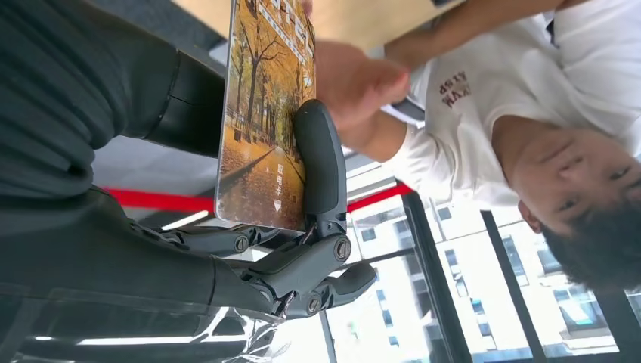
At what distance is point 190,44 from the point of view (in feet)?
4.368

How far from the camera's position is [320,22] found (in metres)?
0.536

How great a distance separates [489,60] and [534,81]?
0.097 metres

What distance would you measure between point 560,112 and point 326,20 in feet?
1.487

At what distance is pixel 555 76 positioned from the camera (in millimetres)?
585

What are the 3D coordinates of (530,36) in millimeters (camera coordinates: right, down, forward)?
(407, -288, 621)

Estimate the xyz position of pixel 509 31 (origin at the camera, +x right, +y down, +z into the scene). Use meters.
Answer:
(0.381, -0.309, 0.644)

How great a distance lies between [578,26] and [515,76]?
138 mm

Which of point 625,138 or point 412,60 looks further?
point 412,60

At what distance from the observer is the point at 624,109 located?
509 mm

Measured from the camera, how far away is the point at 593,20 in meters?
0.496

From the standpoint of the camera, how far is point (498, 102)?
2.108 feet

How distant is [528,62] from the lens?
62.5cm

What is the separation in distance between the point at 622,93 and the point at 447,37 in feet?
0.948

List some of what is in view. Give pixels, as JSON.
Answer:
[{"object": "room key card", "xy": [267, 122]}]

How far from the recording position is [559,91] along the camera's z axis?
0.583m
